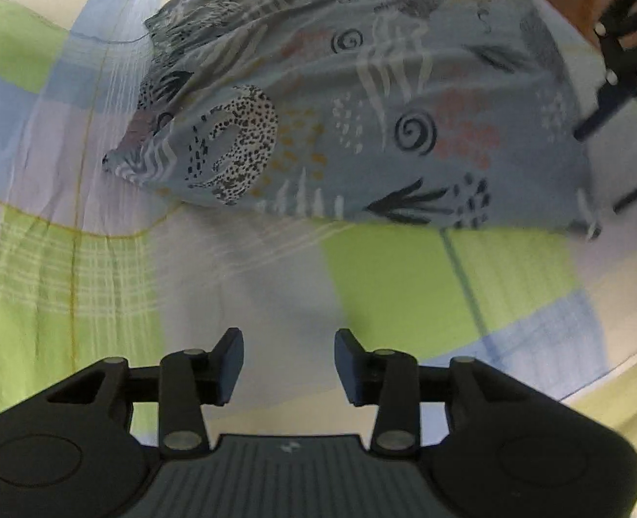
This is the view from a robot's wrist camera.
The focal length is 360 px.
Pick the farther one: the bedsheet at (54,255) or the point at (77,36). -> the point at (77,36)
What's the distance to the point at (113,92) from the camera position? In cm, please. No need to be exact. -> approx. 34 centimeters
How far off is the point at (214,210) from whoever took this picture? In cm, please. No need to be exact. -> approx. 24 centimeters
